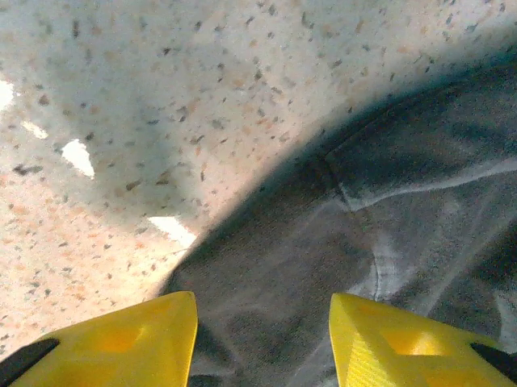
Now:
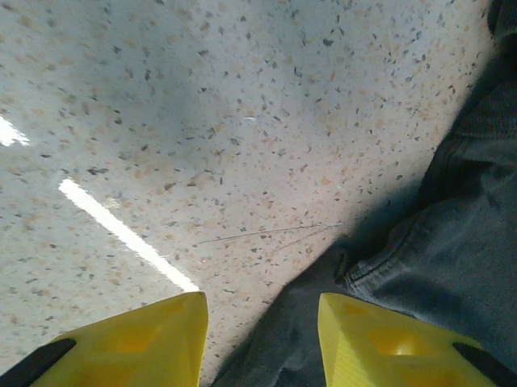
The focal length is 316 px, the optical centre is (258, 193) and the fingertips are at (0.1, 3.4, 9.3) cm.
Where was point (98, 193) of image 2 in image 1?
[35, 197]
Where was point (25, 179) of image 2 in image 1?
out of view
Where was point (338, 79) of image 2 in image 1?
[367, 30]
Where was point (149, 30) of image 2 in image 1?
out of view
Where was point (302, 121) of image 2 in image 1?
[313, 93]
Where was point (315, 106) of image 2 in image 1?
[332, 71]
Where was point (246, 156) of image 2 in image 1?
[235, 144]
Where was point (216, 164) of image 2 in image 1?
[194, 155]
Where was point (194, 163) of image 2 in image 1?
[163, 154]
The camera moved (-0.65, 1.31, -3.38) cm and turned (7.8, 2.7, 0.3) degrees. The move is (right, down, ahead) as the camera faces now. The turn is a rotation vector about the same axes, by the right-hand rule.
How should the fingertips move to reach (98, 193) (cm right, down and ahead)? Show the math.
Match in image 1: (35, 197)
Lens distortion: small
Without the rotation = (35, 197) rotated by (-7.8, -2.7, -0.3) degrees = (9, 243)
Shift in x = 9 − 98 = -89 px
Pixels from centre = 9 − 258 = -249 px
Depth = (focal length × move right − pixels from centre × move ahead) ÷ shift = (316 × (-0.65) − (-249) × (-3.38)) ÷ (-89) = (-205.4 − 841.62) ÷ (-89) = -1047.02 ÷ (-89) = 11.8 cm
Right of the camera = (x − centre x) × depth ÷ focal length = (98 − 258) × 11.8 ÷ 316 = -6.0 cm
Down from the camera = (y − centre y) × depth ÷ focal length = (193 − 193) × 11.8 ÷ 316 = 0.0 cm
Offset = (right, down, depth) − fingertips = (-6.0, 0.0, 11.8) − (0.1, 3.4, 9.3) = (-6.1, -3.4, 2.5) cm
Between the fingers? no
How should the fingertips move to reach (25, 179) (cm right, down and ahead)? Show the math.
Match in image 1: out of view, so can't triangulate
Depth ≈ 10.7 cm
Right of the camera = (x − centre x) × depth ÷ focal length = (25 − 258) × 10.7 ÷ 316 = -7.9 cm
Down from the camera = (y − centre y) × depth ÷ focal length = (179 − 193) × 10.7 ÷ 316 = -0.5 cm
Offset = (right, down, depth) − fingertips = (-7.9, -0.5, 10.7) − (0.1, 3.4, 9.3) = (-8.0, -3.9, 1.4) cm
Between the fingers? no
